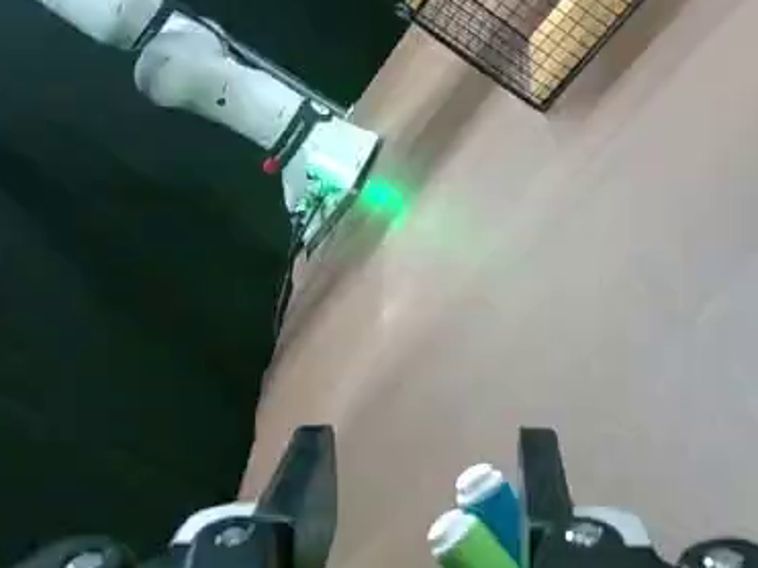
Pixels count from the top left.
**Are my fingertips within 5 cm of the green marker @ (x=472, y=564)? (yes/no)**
yes

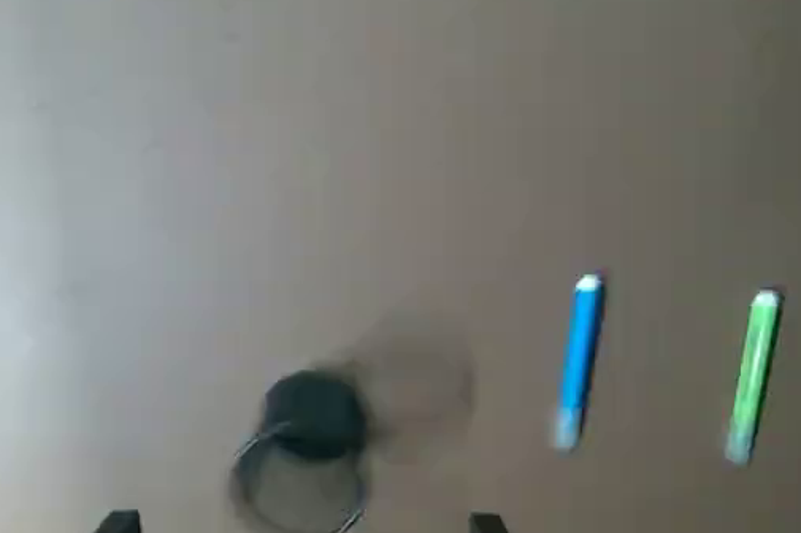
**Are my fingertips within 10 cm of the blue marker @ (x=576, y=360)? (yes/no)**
no

